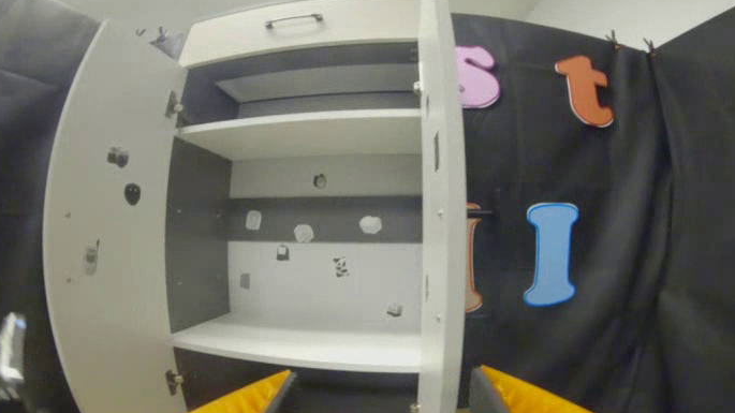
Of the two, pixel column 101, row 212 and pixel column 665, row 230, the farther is pixel column 665, row 230.
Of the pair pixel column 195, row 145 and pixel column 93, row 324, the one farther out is pixel column 195, row 145.
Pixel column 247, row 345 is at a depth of 576 mm.
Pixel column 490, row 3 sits 1908 mm from the camera.
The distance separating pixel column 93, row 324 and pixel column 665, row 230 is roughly 1369 mm.
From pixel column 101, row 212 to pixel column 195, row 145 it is 311 mm.
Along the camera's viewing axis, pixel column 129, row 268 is 441 mm out.
